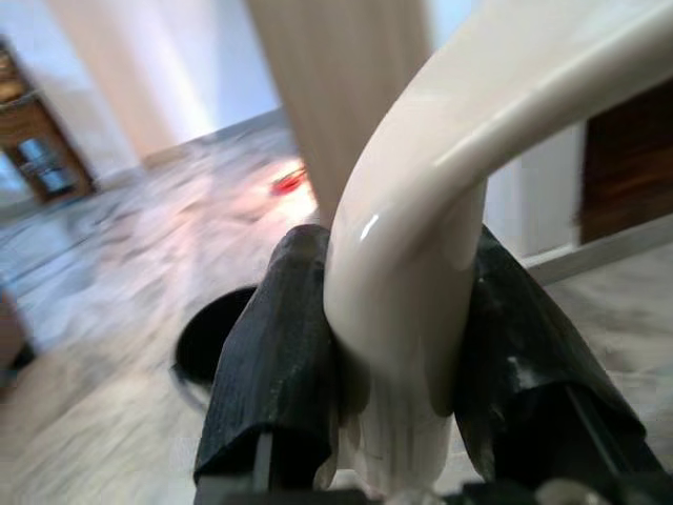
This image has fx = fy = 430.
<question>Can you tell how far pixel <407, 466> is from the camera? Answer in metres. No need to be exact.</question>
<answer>0.08 metres</answer>
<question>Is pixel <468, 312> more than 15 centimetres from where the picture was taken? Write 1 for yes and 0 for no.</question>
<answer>0</answer>
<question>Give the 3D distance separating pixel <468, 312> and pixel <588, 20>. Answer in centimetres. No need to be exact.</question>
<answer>5 centimetres</answer>
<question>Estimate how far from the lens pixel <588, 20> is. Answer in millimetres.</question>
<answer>63 millimetres</answer>
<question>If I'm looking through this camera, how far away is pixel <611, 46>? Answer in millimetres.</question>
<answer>61 millimetres</answer>
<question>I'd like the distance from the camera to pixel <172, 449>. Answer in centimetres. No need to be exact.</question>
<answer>101 centimetres</answer>
